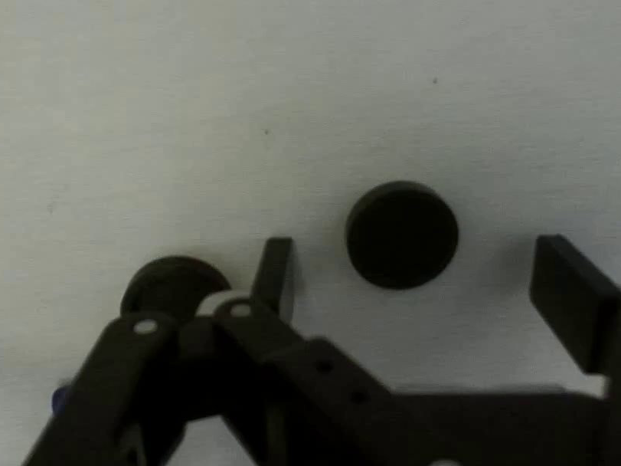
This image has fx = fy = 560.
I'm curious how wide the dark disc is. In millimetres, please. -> About 31 millimetres across.
